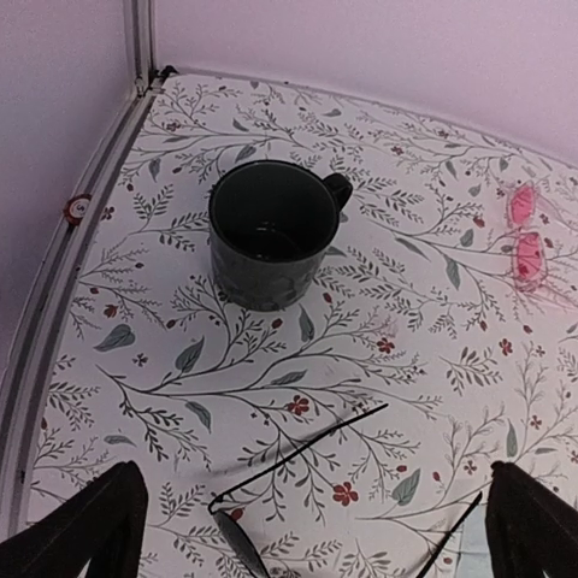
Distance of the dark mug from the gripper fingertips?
Around 26.3cm.

